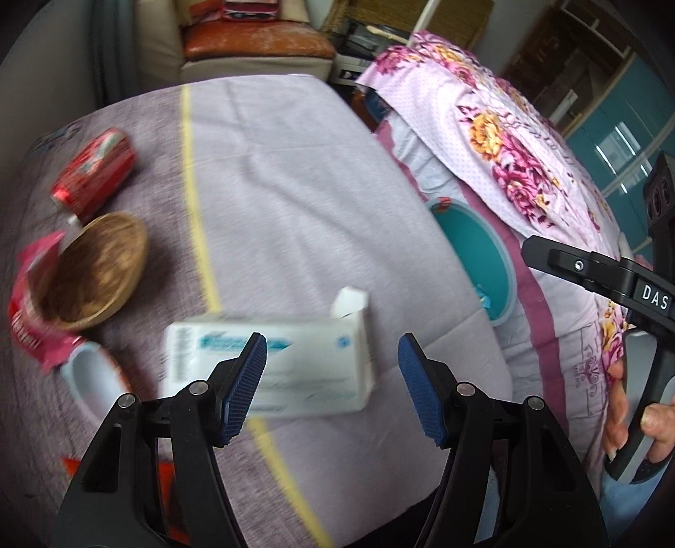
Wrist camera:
camera depth of the grey cloth-covered table at x=295, y=177:
25.8 cm
camera depth of the spot at x=147, y=339:
15.5 cm
the spot at x=333, y=483 camera range:
14.6 cm
sensor-to-spot at x=289, y=237 distance:
22.6 cm
